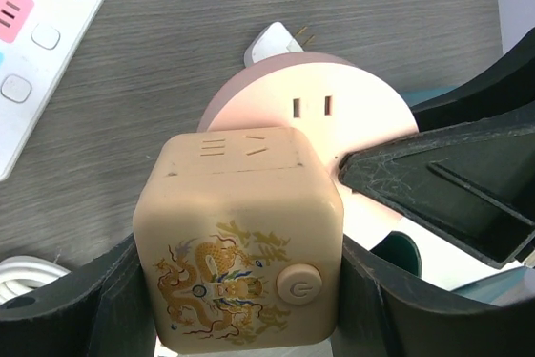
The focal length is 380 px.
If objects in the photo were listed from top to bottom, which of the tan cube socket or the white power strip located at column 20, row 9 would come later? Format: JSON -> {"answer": "the tan cube socket"}
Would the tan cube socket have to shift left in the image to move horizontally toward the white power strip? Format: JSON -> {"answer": "yes"}
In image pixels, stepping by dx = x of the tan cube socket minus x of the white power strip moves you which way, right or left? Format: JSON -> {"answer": "right"}
